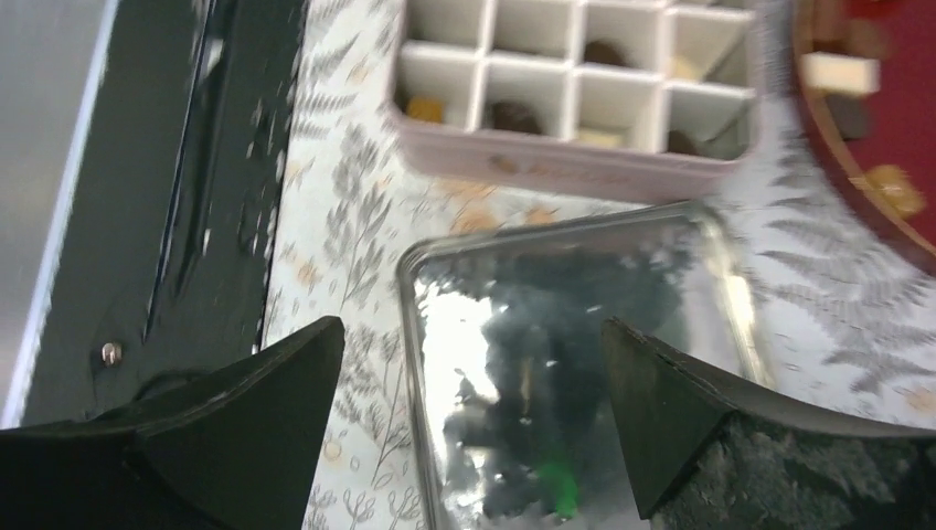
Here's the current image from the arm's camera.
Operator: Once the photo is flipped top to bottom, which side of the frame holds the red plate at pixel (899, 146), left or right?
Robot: right
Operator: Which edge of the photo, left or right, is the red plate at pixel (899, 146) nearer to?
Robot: right
